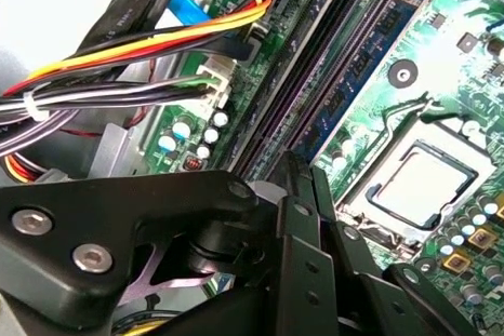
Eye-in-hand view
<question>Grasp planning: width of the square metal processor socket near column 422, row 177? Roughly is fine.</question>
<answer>56 mm</answer>
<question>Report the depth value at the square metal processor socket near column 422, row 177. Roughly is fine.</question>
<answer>196 mm</answer>
